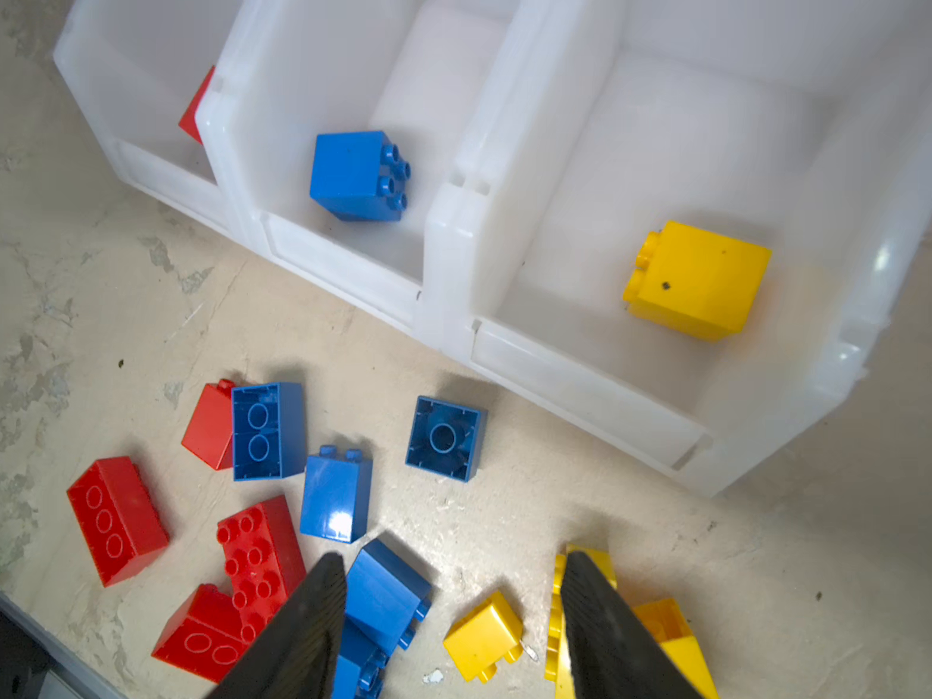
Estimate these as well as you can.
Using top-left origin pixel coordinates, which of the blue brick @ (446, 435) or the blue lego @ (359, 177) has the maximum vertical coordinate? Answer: The blue brick.
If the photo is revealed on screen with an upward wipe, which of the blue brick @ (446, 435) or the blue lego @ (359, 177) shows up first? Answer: The blue brick.
